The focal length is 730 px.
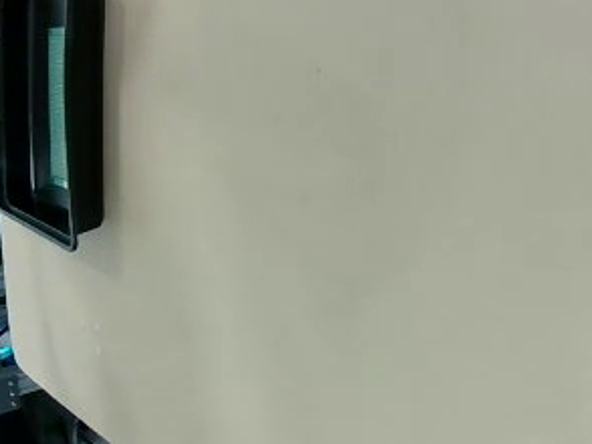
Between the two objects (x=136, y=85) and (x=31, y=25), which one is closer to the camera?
(x=136, y=85)

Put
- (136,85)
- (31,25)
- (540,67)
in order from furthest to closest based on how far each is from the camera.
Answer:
(31,25)
(136,85)
(540,67)

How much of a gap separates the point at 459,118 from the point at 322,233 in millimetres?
92

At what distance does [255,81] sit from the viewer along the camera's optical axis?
0.355 m

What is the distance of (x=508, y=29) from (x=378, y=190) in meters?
0.090

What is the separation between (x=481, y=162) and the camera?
0.271 meters

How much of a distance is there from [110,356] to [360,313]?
24.9cm

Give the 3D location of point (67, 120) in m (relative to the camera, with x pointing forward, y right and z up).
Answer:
(0.438, -0.142, 0.065)

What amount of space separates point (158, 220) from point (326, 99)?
0.156 metres

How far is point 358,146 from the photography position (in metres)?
0.313

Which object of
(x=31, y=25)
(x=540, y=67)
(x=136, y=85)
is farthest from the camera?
(x=31, y=25)

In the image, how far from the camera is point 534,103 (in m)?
0.251

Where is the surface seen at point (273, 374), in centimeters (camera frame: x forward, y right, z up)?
(37.6, -1.2, -8.0)

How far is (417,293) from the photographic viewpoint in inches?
11.85

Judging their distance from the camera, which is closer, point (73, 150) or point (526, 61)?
point (526, 61)

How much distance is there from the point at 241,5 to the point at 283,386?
0.642 ft

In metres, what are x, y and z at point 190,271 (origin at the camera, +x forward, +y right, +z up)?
(0.417, -0.061, -0.028)

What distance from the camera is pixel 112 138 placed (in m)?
0.460

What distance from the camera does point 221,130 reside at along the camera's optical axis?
37.8cm

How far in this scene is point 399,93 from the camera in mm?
294

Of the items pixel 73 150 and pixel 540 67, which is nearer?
pixel 540 67

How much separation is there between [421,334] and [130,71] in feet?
0.812

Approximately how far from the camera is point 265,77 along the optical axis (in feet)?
1.148
